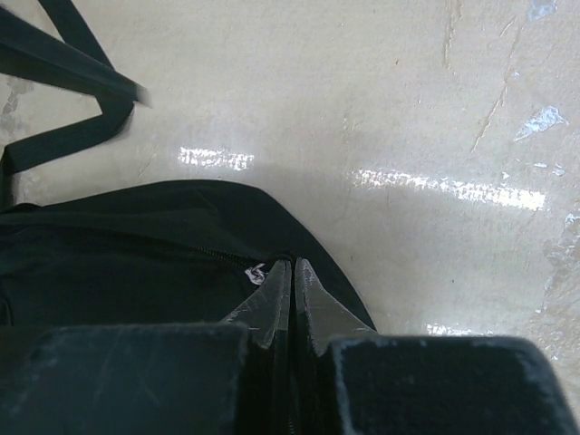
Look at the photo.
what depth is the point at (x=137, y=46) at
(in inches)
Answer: I'd estimate 11.3 inches.
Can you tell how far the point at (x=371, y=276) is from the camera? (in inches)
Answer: It's about 10.0 inches away.
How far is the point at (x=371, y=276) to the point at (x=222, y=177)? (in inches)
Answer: roughly 5.3 inches
